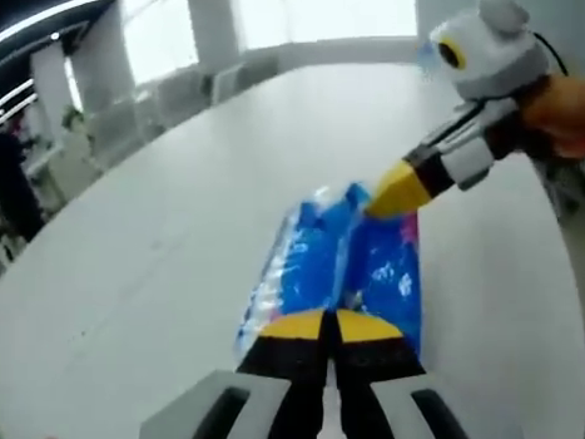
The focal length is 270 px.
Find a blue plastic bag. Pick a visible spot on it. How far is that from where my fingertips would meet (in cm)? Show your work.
Where the fingertips would meet: pixel (322, 299), depth ~ 12.4 cm
Blue plastic bag: pixel (335, 259), depth ~ 16.9 cm
Ahead = object depth - fingertip depth = 16.9 - 12.4 = 4.5 cm
Right of the fingertips ~ 0.7 cm
Down from the fingertips ~ -1.0 cm
Total distance = sqrt(ahead**2 + right**2 + down**2) = sqrt(4.5**2 + 0.7**2 + (-1.0)**2) = 4.7 cm
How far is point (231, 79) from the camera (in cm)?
122.1
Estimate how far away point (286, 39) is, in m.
2.21
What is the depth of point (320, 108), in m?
0.82
